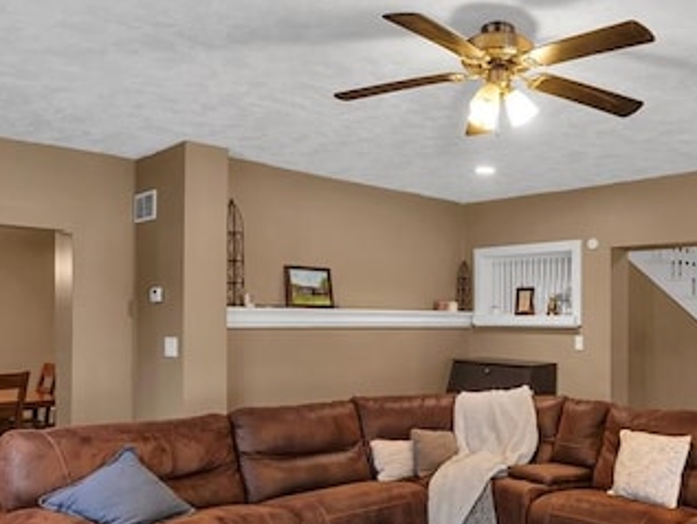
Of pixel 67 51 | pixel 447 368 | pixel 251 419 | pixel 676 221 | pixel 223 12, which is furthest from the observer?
pixel 447 368

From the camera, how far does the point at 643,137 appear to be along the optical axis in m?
4.19

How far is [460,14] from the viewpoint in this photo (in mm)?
2679

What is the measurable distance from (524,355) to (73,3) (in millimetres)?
4551

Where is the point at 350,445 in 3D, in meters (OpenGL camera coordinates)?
(0.03, -1.16, -4.41)

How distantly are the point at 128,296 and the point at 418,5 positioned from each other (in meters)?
3.59

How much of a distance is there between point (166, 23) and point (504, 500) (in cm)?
293

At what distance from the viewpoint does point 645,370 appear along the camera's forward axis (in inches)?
285

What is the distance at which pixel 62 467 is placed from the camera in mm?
3532

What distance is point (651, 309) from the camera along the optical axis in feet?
24.5

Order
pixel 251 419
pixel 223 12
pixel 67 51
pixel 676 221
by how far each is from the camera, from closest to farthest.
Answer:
1. pixel 223 12
2. pixel 67 51
3. pixel 251 419
4. pixel 676 221

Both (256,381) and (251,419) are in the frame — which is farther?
(256,381)

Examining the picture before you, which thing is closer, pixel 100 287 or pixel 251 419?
pixel 251 419

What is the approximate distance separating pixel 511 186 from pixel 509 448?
7.95ft

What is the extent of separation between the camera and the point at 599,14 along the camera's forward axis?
258 cm

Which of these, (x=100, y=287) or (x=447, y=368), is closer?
(x=100, y=287)

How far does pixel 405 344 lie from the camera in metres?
6.34

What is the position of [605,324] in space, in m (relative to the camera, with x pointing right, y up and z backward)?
(2.14, -0.52, -5.52)

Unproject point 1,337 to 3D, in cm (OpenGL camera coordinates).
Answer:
(-388, -92, -897)

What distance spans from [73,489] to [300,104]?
7.23 feet

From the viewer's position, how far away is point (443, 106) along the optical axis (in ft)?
12.6

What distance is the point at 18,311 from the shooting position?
9.10m

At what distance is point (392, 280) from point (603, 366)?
2023 mm
